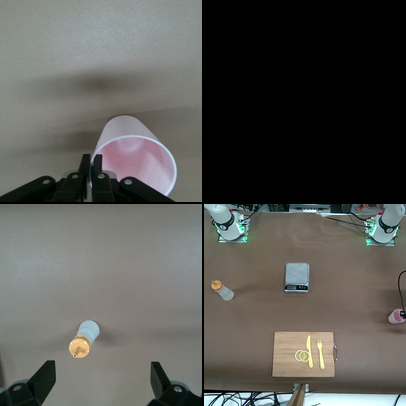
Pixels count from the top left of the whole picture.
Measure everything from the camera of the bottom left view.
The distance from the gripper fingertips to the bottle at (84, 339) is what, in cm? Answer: About 26.0cm straight-line.
